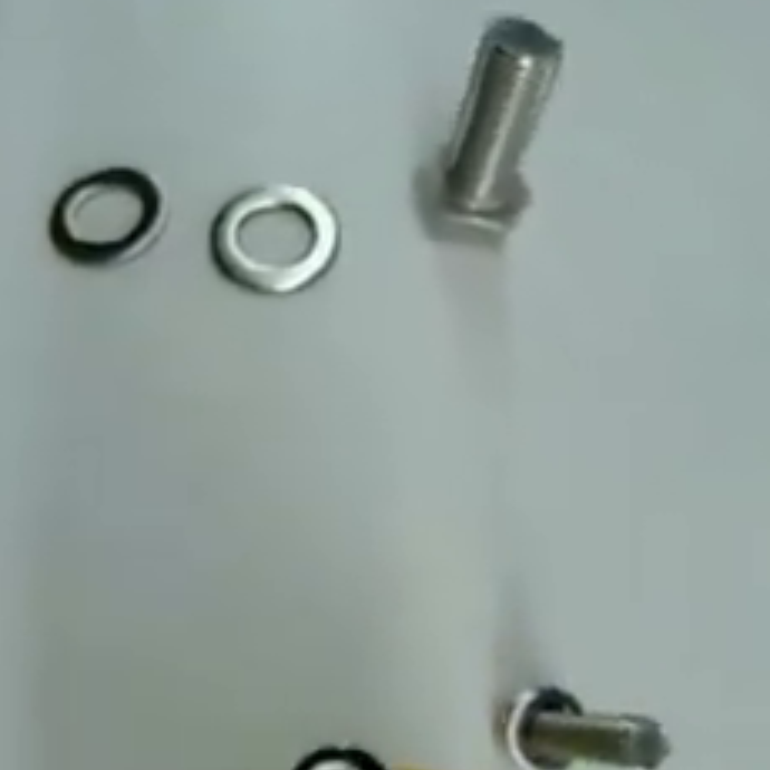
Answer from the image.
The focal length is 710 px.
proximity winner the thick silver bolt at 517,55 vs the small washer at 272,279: thick silver bolt
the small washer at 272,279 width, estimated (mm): 33
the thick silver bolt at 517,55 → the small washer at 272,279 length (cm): 8.6
